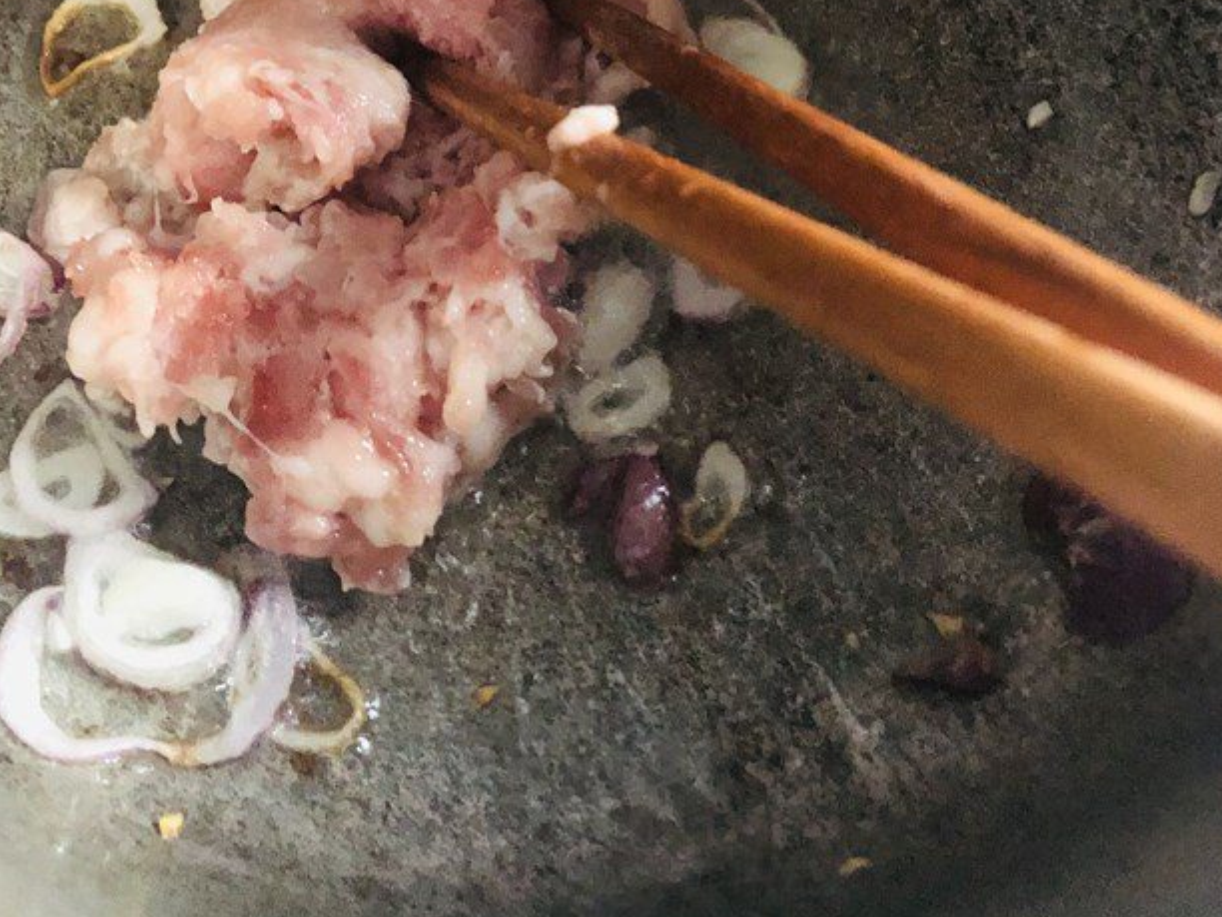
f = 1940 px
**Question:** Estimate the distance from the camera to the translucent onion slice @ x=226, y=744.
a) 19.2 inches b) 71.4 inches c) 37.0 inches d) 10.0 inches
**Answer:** d

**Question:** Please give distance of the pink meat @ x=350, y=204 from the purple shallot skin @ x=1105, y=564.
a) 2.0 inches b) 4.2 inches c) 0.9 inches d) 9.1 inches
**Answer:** b

